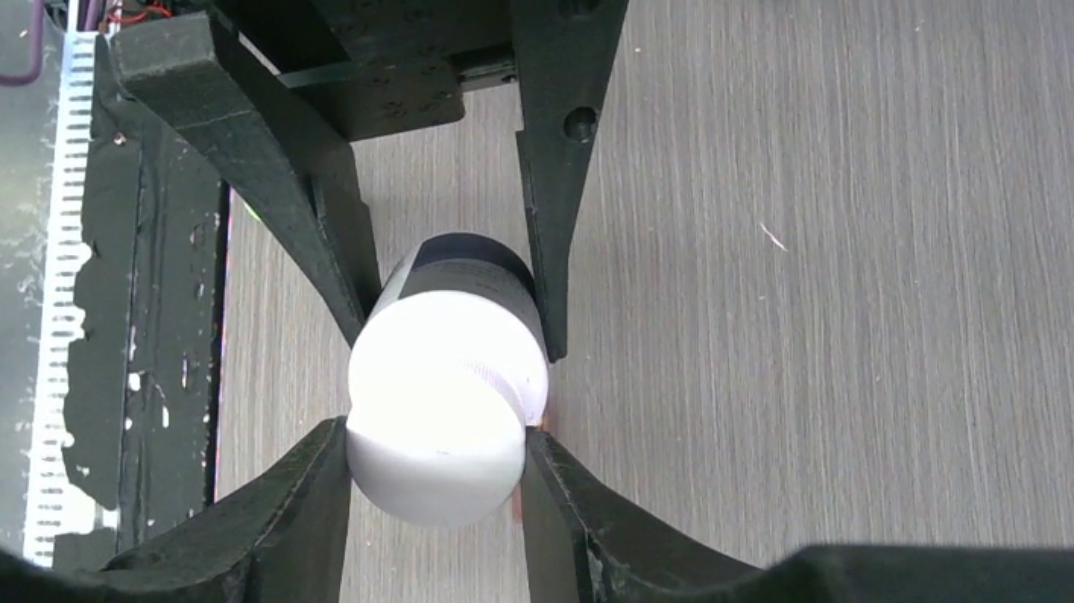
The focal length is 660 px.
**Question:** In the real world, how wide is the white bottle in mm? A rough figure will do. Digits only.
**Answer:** 48

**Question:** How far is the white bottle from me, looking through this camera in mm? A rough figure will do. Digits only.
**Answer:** 143

